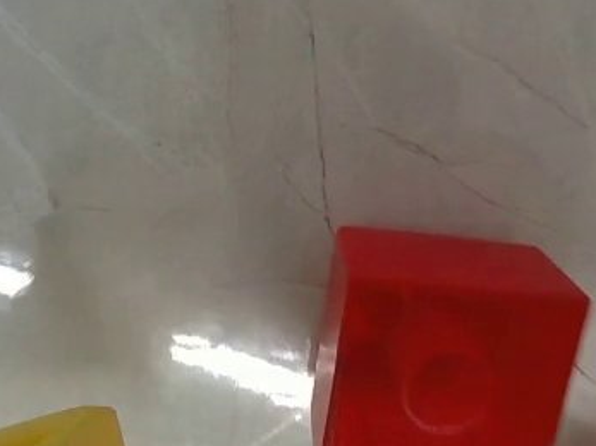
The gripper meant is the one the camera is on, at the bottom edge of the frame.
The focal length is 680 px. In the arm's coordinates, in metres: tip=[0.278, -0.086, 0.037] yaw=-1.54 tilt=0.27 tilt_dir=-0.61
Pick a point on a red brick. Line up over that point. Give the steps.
Red brick: pixel (447, 364)
Where the gripper would land: (373, 442)
Offset right in the image ≈ 0.008 m
Offset up in the image ≈ 0.014 m
Image right, in the arm's axes = (cos(yaw), sin(yaw)) = (cos(-1.54), sin(-1.54)) = (0.031, -1.000)
Image up, in the arm's axes = (-sin(yaw), cos(yaw)) = (1.000, 0.031)
Move = offset right * image right + offset up * image up = 0.008 * (0.031, -1.000) + 0.014 * (1.000, 0.031) = (0.014, -0.008) m
Target = tip + move = (0.278, -0.086) + (0.014, -0.008) = (0.292, -0.094) m
Distance to move = sqrt(0.014^2 + (-0.008)^2) = 0.016 m
Lined up to begin with (within 0.02 m)? 0.016 < 0.02, so yes
